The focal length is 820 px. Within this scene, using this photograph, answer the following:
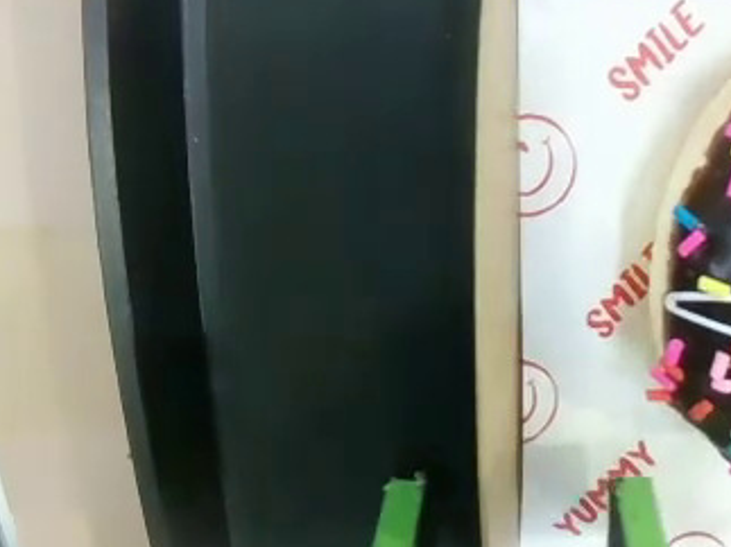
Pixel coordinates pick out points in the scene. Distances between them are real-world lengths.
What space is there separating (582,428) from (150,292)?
0.282 feet

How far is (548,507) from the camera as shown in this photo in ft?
0.517

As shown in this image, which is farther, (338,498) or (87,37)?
(338,498)

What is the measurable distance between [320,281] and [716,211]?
0.074m

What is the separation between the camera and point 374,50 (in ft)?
0.468

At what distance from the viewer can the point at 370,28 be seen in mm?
142

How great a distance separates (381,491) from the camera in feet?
0.550

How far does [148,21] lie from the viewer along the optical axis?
0.448 ft

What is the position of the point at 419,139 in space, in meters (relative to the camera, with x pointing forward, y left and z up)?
(0.147, -0.010, 0.024)

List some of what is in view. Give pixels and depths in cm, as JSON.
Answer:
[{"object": "black tray", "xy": [308, 168], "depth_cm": 14.9}]

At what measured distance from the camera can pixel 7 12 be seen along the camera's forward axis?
0.140m

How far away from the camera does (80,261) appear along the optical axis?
153 millimetres

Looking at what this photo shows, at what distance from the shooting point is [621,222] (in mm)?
143

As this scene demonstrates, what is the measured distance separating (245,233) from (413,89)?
0.041 meters

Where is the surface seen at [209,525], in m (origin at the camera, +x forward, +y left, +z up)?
(0.167, 0.034, -0.053)

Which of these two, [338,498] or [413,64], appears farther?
[338,498]

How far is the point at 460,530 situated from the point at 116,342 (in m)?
0.083
